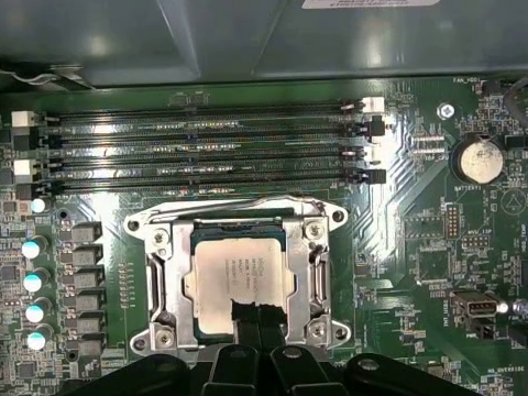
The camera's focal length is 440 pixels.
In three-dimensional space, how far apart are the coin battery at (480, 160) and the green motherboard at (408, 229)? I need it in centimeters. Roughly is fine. Best guess: 5cm.
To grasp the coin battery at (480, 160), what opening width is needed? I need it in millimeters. roughly 23mm
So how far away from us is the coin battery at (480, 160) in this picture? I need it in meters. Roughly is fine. Estimated at 0.20m.
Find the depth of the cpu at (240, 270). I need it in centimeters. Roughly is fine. Roughly 20cm from the viewpoint.
